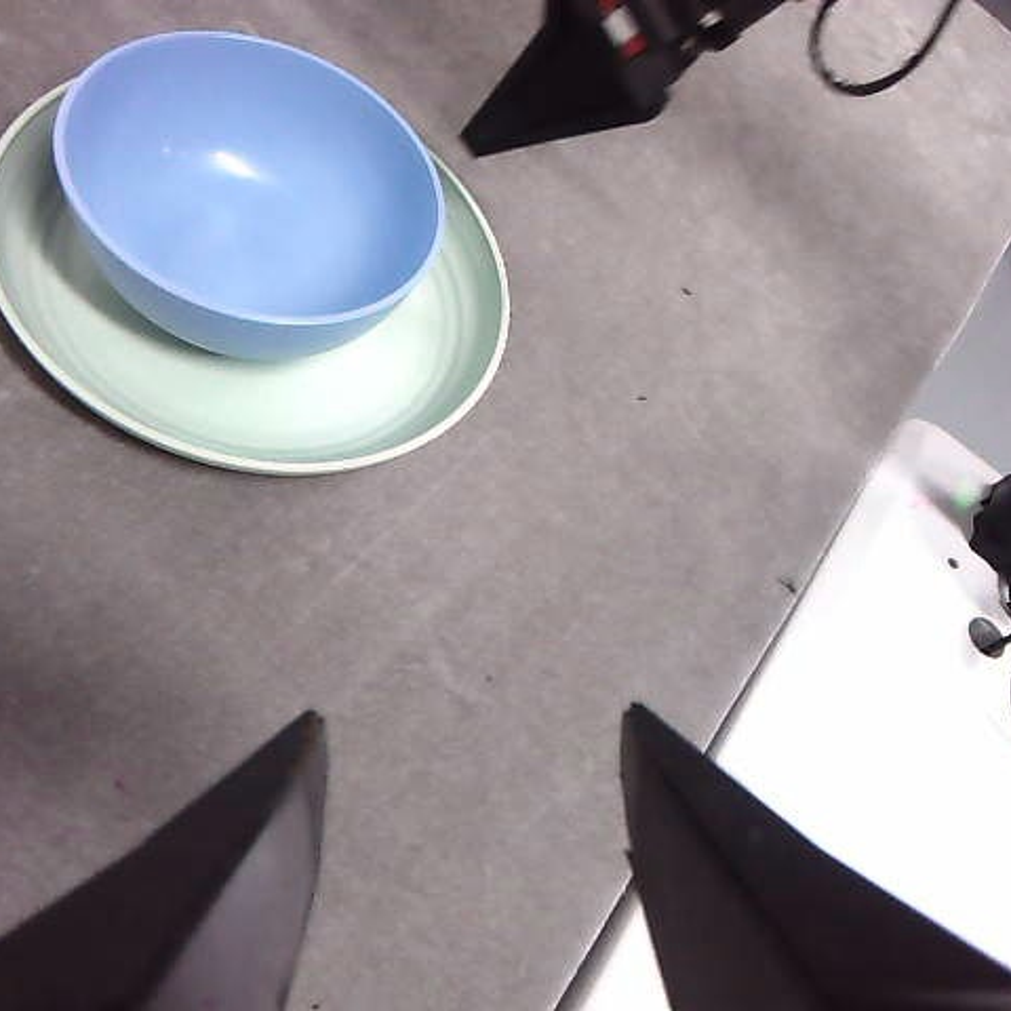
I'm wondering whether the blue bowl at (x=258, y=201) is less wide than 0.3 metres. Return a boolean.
True

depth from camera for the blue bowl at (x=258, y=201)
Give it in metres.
Looks like 0.402 metres.

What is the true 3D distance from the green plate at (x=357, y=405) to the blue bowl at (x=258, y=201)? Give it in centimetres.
10.1 centimetres

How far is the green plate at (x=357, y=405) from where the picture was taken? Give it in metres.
I'd estimate 0.379 metres.

